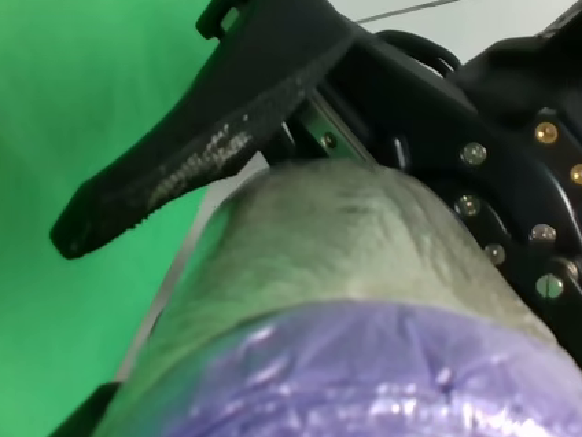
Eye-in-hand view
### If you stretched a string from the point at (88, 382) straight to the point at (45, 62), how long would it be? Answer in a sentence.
I'd say 19.2 centimetres.

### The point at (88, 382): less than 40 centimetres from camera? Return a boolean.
false

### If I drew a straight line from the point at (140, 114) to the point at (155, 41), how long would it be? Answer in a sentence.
I get 6.4 centimetres.

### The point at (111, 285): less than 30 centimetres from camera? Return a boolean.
false

